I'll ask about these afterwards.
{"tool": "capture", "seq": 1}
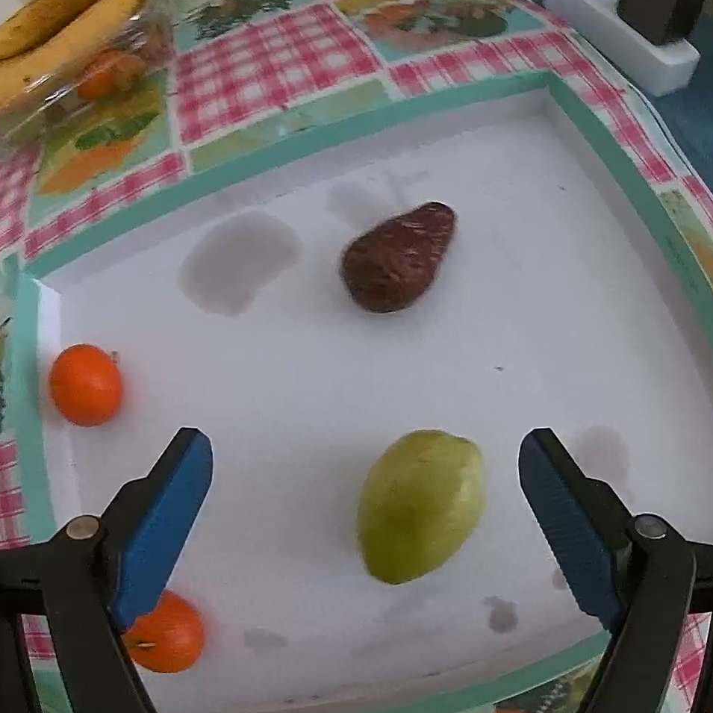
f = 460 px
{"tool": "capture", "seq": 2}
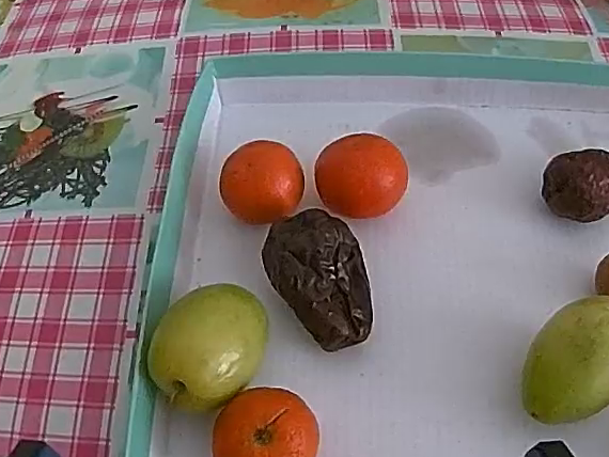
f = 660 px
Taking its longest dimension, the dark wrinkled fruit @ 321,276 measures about 2.2 inches.
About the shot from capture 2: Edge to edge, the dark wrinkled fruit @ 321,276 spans 1.4 inches.
